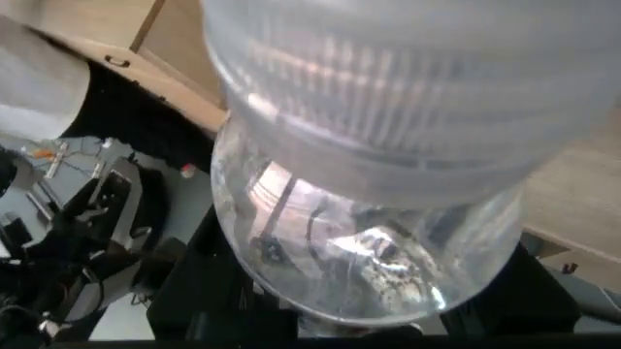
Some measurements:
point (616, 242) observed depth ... 43cm
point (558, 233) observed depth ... 46cm
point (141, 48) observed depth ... 66cm
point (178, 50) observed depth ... 72cm
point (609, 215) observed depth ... 44cm
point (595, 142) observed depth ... 47cm
